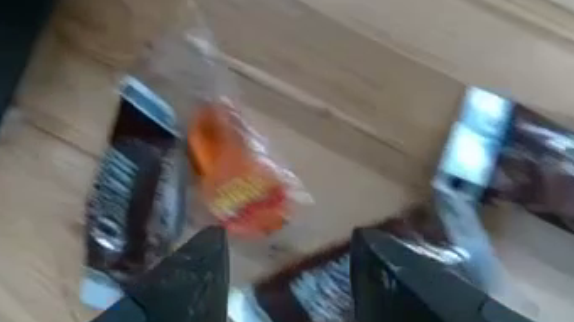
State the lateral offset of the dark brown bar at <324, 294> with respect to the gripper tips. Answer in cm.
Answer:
Right: 1.3 cm.
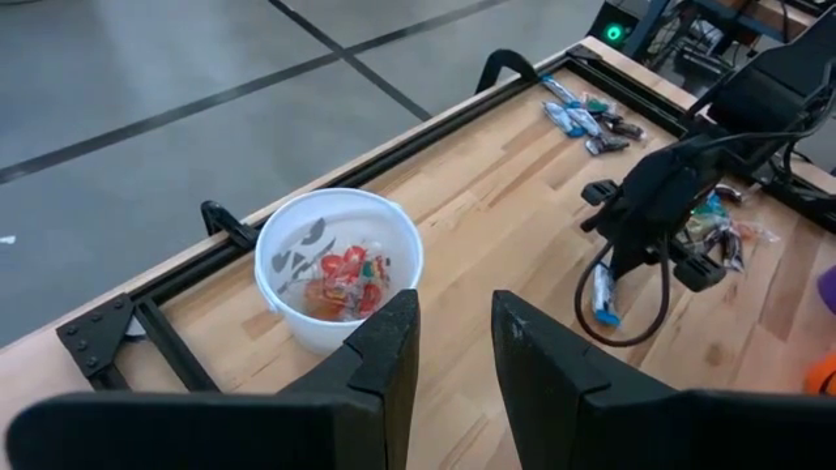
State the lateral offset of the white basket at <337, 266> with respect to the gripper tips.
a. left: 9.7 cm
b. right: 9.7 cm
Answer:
a
